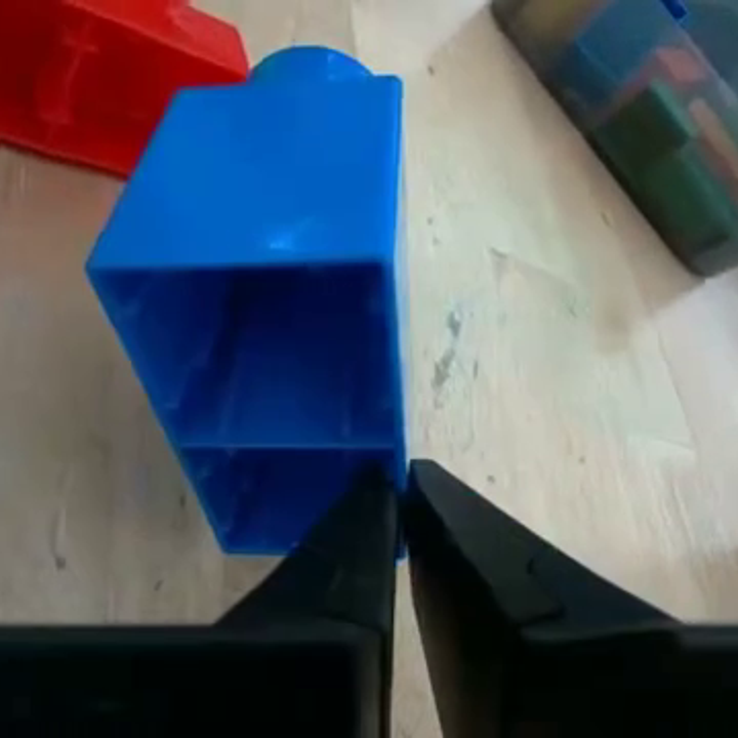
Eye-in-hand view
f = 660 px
> What length does the blue block @ (242, 257) have?
7.6 cm
> Can you tell me whether the red block @ (52, 74) or the blue block @ (242, 257) is closer to the camera?
the blue block
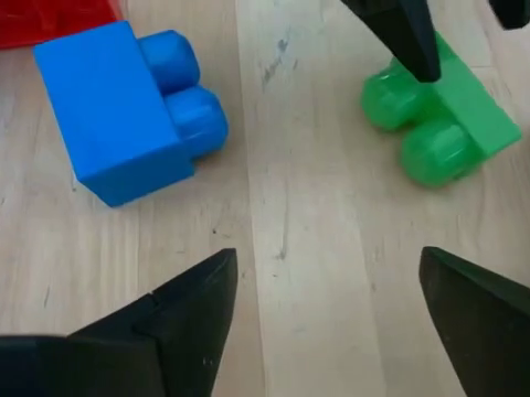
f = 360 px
> Can you tell me whether the blue block @ (138, 133) or the red block @ (12, 23) is closer to the camera?
the blue block
